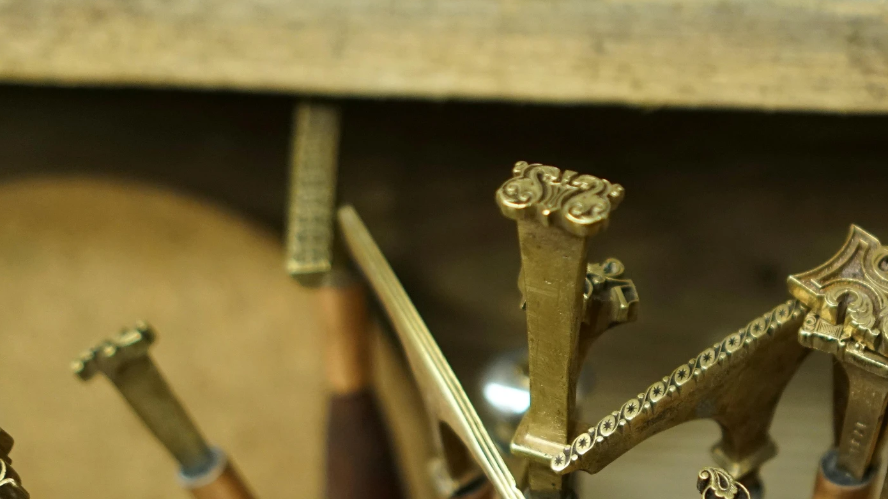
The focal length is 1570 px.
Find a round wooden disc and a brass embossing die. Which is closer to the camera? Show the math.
Round wooden disc: at (74, 439), depth ≈ 51.1 cm
Brass embossing die: at (556, 301), depth ≈ 31.1 cm
Depths: 31.1 < 51.1
Closer: brass embossing die
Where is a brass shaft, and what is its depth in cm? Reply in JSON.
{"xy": [162, 413], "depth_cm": 37.0}
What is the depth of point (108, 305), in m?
0.494
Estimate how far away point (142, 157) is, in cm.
49.4
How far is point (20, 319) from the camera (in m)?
0.500
